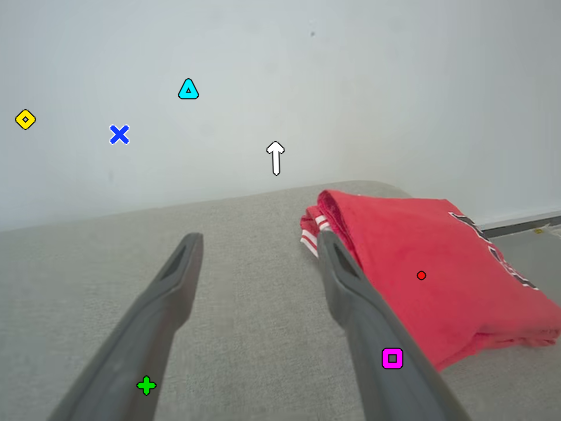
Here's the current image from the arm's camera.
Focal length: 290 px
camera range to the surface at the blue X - 492 millimetres.
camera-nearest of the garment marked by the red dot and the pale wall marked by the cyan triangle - The garment.
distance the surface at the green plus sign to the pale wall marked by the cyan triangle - 502 millimetres.
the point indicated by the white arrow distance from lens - 570 millimetres.
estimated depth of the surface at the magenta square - 61 millimetres.
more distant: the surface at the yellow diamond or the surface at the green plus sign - The surface at the yellow diamond.
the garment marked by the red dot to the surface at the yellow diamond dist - 594 millimetres.
